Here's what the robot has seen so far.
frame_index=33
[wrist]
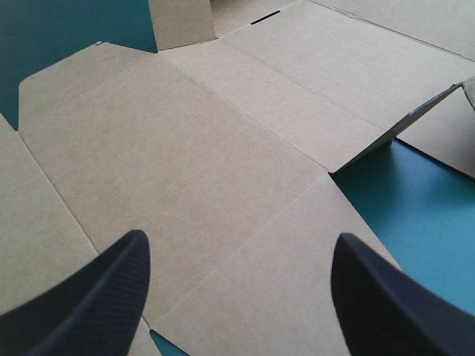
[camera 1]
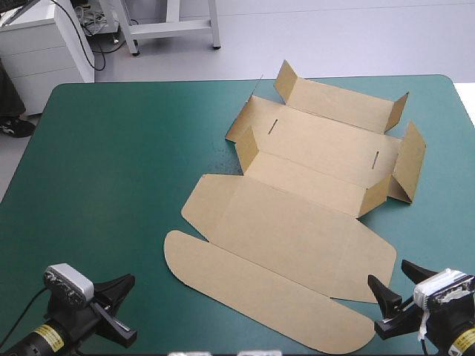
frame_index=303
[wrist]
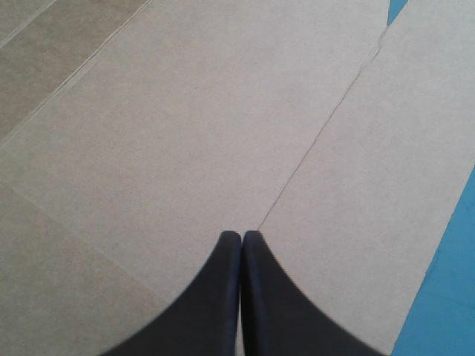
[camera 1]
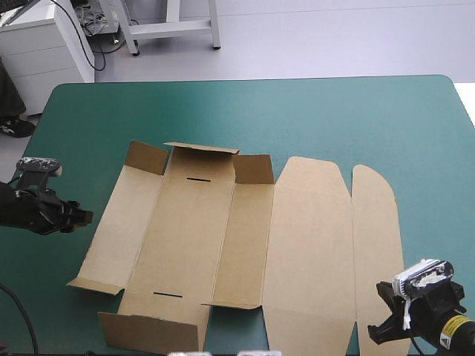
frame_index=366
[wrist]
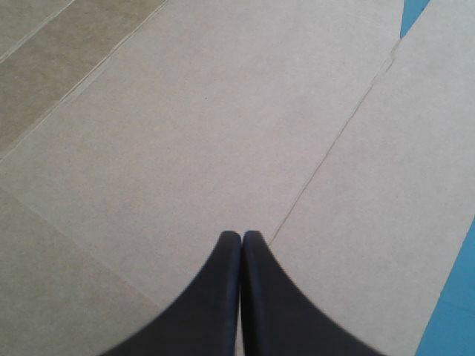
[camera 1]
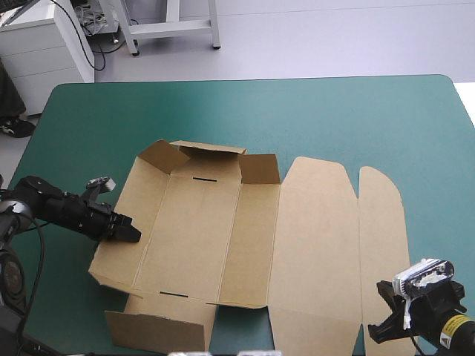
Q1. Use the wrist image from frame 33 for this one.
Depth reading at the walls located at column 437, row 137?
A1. Around 36.3 centimeters.

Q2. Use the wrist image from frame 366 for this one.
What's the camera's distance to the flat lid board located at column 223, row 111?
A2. Its depth is about 28.2 centimeters.

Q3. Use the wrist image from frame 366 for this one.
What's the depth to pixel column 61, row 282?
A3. Looks like 23.2 centimeters.

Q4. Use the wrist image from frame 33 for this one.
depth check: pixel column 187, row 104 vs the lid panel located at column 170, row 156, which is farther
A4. Pixel column 187, row 104 is farther.

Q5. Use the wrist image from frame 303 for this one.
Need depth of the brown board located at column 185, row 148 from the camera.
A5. I'd estimate 26.5 centimeters.

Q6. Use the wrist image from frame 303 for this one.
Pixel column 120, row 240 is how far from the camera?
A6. It's 23.9 centimeters away.

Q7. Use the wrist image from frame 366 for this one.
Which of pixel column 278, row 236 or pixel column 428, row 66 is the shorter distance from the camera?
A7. Should be pixel column 278, row 236.

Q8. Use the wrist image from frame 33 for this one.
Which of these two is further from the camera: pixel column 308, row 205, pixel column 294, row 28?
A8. My answer is pixel column 294, row 28.

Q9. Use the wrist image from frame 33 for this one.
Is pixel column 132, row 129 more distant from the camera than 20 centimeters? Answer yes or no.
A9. Yes

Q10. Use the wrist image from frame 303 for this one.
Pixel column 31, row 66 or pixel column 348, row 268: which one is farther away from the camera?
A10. Pixel column 31, row 66 is more distant.

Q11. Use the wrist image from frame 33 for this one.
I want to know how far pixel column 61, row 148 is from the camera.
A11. 36.5 centimeters from the camera.

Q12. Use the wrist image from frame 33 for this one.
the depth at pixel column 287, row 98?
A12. 41.1 centimeters or so.

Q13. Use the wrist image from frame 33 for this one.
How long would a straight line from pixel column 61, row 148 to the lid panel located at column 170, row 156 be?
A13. I'd say 11.2 centimeters.

